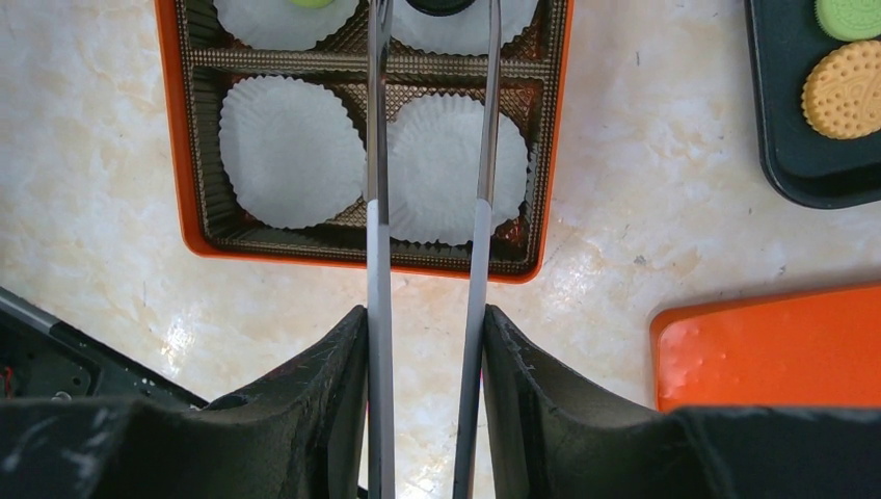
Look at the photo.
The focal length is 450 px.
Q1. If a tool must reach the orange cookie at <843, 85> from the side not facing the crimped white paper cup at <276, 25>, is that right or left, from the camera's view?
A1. right

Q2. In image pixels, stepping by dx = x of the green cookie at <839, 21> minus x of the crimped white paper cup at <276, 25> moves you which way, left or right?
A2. right

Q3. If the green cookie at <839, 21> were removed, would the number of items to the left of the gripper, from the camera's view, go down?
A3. no

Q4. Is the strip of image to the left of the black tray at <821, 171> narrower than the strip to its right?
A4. no

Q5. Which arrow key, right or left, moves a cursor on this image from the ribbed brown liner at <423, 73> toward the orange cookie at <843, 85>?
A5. right

